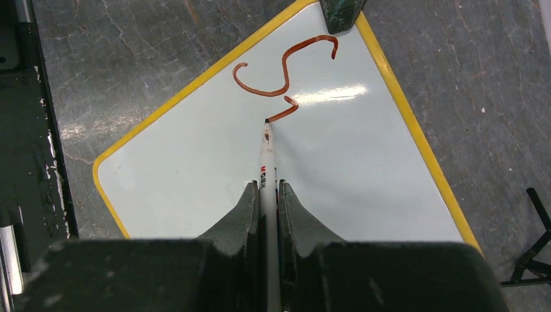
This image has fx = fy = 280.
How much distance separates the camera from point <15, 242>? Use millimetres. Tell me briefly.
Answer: 284 mm, roughly.
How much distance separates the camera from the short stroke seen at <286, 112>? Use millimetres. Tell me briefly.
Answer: 182 mm, roughly.
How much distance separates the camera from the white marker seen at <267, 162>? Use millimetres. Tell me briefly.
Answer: 155 mm, roughly.
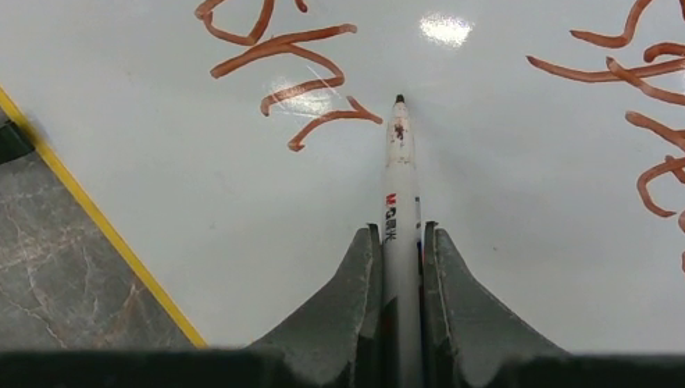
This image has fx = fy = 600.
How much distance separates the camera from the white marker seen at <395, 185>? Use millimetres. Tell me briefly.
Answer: 153 mm, roughly.
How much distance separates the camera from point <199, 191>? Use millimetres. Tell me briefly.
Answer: 236 mm, roughly.
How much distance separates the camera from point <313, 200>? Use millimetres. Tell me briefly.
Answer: 221 mm, roughly.
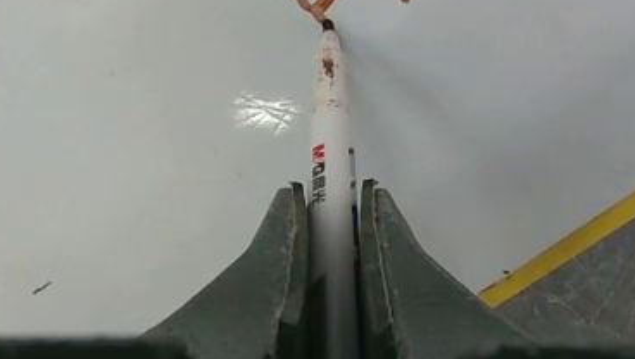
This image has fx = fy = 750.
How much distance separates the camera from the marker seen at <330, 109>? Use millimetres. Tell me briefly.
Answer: 158 mm, roughly.
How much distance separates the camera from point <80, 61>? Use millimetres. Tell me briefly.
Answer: 210 mm, roughly.
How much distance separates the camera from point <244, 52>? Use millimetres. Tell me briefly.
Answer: 196 mm, roughly.
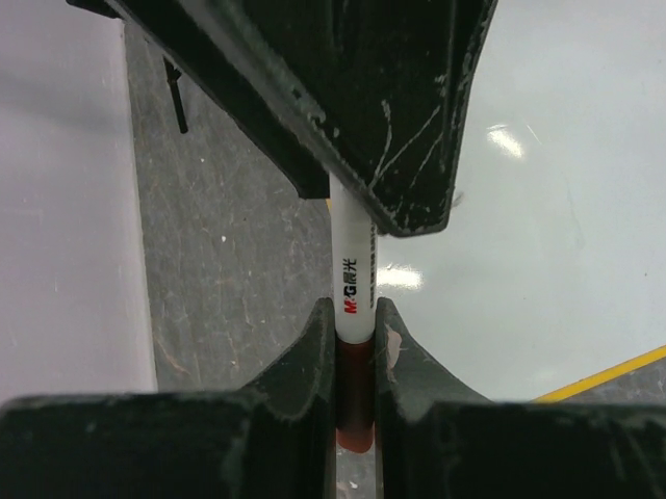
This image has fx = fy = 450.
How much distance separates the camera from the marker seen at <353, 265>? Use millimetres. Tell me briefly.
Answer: 98 mm, roughly.
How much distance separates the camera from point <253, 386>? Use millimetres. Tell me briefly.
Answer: 81 mm, roughly.
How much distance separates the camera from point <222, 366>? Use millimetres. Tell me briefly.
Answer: 588 mm, roughly.
